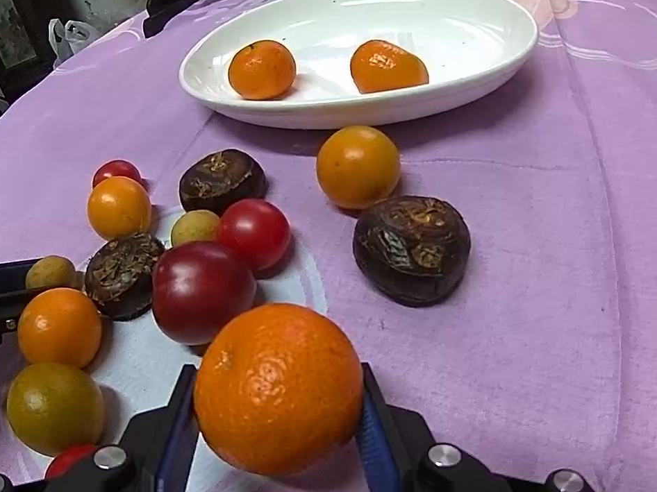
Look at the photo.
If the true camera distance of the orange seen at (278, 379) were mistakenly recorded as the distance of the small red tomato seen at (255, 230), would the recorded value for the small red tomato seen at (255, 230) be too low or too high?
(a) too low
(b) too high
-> (a) too low
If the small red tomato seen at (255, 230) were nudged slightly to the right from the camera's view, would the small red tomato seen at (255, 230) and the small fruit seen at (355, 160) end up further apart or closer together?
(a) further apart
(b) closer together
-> (b) closer together
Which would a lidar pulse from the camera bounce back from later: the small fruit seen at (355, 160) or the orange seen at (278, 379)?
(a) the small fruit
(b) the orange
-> (a) the small fruit
